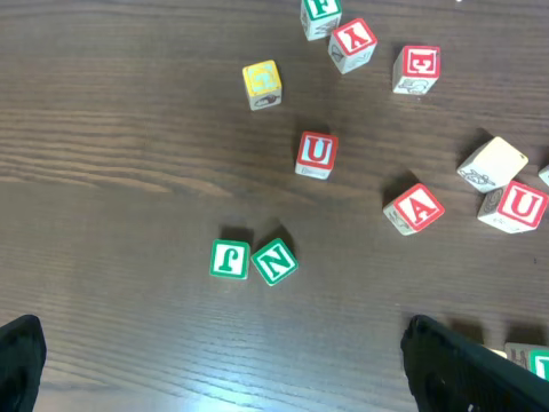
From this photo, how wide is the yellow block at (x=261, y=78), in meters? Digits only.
0.030
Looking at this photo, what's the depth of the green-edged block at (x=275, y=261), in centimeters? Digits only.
30.4
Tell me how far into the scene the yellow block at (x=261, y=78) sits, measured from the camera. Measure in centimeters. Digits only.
33.6
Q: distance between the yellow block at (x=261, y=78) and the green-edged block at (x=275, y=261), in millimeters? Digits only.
164
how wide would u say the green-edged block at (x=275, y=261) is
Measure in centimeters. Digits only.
3.0
